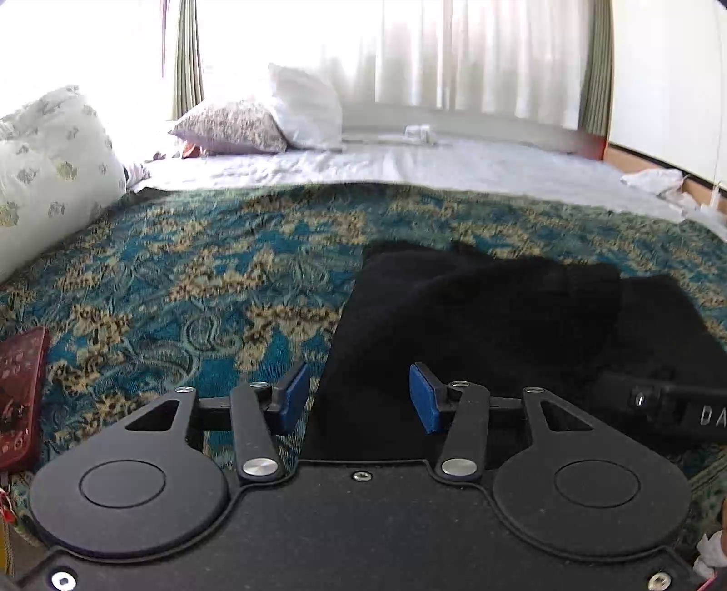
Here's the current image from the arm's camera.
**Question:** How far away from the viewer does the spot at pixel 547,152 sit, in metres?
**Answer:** 1.430

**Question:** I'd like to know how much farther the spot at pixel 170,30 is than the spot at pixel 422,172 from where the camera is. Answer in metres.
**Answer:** 0.325

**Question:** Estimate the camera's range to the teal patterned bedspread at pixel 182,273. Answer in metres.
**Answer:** 0.332

